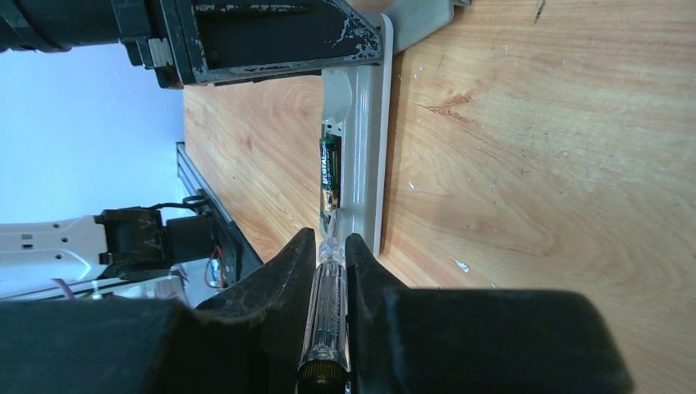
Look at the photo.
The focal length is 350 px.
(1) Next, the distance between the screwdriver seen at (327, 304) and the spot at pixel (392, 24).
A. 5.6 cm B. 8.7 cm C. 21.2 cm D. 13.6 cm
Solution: D
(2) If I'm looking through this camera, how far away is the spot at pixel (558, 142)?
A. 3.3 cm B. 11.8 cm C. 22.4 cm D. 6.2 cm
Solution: B
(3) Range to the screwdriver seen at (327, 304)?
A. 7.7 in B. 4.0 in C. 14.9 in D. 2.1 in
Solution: B
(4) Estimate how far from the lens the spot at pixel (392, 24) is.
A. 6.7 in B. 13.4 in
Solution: A
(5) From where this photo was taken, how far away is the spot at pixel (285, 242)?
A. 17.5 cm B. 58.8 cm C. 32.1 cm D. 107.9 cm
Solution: C
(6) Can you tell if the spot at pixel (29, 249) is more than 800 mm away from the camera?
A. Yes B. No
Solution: B
